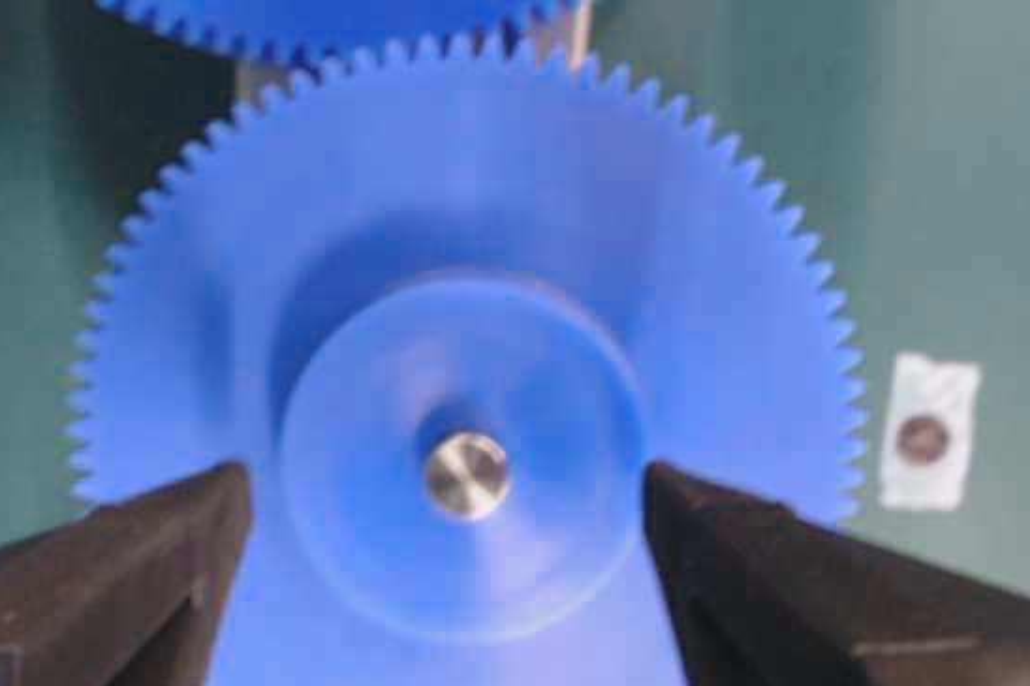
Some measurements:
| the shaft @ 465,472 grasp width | 0.012 m |
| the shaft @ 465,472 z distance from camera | 0.173 m |
